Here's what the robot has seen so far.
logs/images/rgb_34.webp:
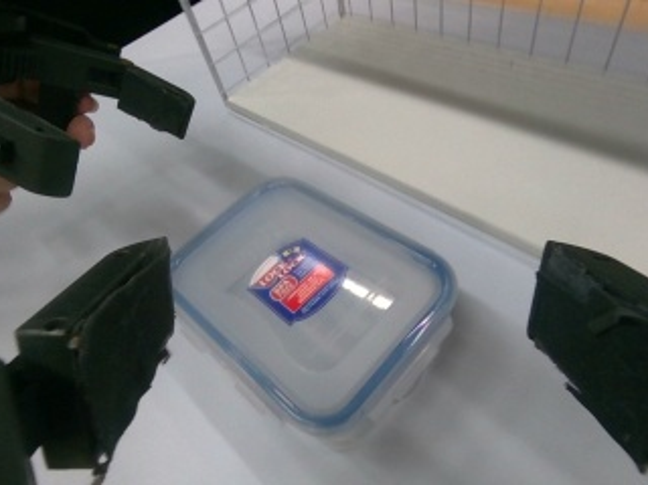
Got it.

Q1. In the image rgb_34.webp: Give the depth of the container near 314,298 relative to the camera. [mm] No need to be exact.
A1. 186 millimetres

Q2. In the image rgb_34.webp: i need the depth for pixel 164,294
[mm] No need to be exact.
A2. 79 millimetres

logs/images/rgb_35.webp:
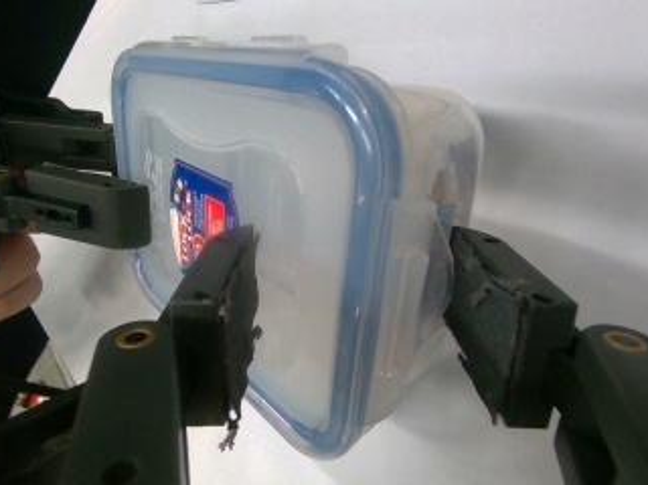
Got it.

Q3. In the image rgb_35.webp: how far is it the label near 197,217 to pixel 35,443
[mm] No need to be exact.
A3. 74 millimetres

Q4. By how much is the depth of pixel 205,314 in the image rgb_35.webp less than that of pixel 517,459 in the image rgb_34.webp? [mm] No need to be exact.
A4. 114 millimetres

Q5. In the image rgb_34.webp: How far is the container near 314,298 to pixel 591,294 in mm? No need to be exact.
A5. 121 millimetres

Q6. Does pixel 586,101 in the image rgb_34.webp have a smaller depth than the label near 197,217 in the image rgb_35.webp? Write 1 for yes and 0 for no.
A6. 0

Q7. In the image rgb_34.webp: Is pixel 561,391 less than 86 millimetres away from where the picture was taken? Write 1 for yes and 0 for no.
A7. 0

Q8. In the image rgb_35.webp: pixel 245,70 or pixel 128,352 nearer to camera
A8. Pixel 128,352

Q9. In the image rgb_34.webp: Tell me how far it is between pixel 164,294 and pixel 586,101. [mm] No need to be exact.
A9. 301 millimetres

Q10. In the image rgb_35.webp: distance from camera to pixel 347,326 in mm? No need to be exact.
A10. 79 millimetres

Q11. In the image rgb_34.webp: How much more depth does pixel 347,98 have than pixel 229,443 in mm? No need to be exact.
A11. 133 millimetres

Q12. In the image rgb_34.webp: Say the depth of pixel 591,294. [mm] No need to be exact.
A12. 77 millimetres

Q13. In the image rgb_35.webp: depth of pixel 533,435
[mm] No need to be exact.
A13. 115 millimetres

